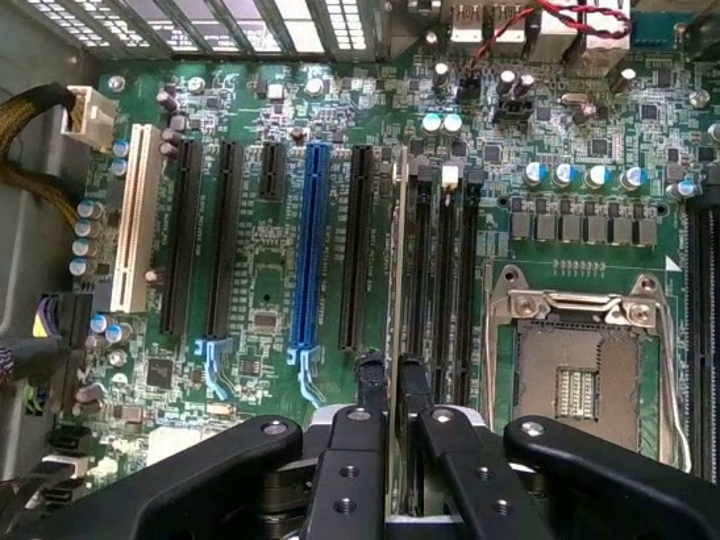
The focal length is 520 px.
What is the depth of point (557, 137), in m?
0.228
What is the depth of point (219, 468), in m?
0.087
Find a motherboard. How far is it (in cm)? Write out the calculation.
Location: (485, 223)
Opposite edges: (75, 259), (689, 250)
Size in pixels = sqrt((689 - 75)^2 + (259 - 250)^2) = 614 px
Real size: about 27.0 cm
Depth = focal length * real size / size in pixels = 520 * 27.0 / 614 = 22.9 cm
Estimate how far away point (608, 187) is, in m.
0.222
